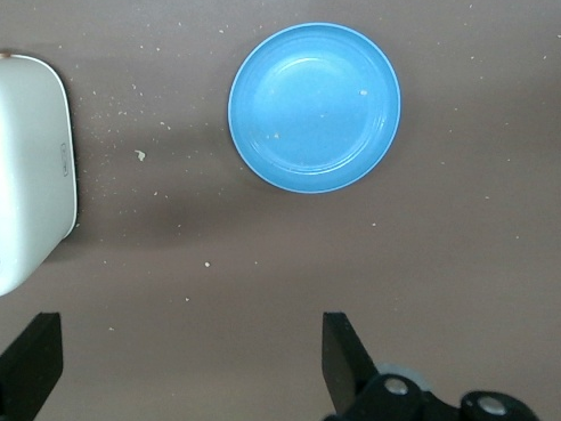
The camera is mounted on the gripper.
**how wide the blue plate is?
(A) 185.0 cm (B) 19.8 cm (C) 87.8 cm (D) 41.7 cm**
(B) 19.8 cm

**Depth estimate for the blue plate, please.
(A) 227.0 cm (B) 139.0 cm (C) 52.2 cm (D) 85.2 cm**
(C) 52.2 cm

